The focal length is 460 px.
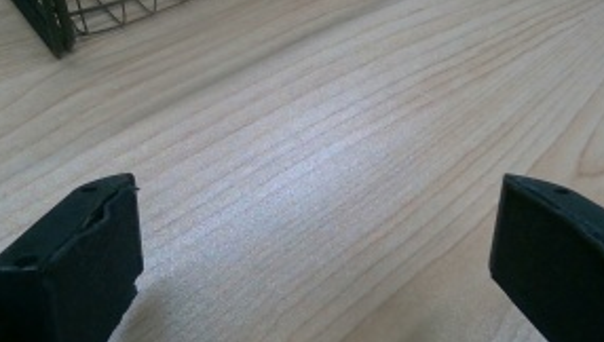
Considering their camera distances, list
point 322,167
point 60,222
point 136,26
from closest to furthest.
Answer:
point 60,222, point 322,167, point 136,26

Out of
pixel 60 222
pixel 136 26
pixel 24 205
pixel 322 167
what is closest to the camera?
pixel 60 222

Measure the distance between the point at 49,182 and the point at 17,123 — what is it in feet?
0.079

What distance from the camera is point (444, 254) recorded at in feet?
0.414

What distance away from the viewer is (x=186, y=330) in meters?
0.103

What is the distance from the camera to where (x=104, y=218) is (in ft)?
0.243

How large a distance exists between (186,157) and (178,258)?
0.103 ft

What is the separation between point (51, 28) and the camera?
13.4 centimetres

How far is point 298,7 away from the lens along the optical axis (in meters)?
0.178

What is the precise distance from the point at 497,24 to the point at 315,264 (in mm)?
136

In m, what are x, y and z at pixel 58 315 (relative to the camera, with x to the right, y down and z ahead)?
(-0.034, 0.020, 0.060)

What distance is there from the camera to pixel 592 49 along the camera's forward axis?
0.193 metres

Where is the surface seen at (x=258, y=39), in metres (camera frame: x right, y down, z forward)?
(-0.016, -0.047, 0.164)

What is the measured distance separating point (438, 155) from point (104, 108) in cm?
10.4

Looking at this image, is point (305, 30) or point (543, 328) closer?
point (543, 328)

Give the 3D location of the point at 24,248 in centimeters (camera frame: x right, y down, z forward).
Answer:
(-3.9, 1.1, 6.2)

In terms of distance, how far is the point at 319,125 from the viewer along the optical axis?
14.5cm

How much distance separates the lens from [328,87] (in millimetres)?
156

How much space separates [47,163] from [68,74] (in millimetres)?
34

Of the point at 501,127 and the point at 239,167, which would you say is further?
the point at 501,127

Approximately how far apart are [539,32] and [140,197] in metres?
0.171

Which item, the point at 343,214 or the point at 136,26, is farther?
the point at 136,26

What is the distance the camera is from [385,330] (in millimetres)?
111
